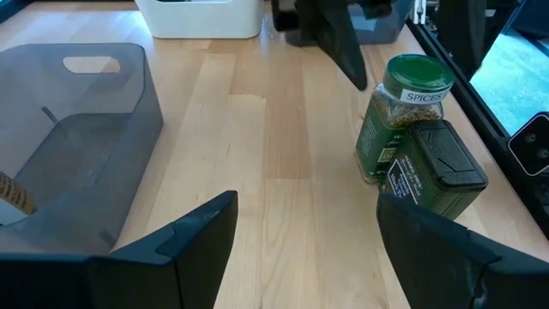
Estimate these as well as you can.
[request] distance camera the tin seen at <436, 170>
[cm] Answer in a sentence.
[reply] The camera sees the tin seen at <436, 170> at a depth of 17.1cm.
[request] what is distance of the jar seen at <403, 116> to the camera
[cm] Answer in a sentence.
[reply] Along the camera's viewing axis, the jar seen at <403, 116> is 19.8cm out.
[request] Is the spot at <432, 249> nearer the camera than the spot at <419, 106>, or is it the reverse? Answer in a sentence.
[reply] Of the two, the spot at <432, 249> and the spot at <419, 106>, the one nearest the camera is the spot at <432, 249>.
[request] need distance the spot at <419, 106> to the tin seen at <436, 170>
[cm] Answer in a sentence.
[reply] The 3D distance between the spot at <419, 106> and the tin seen at <436, 170> comes to 4.8cm.
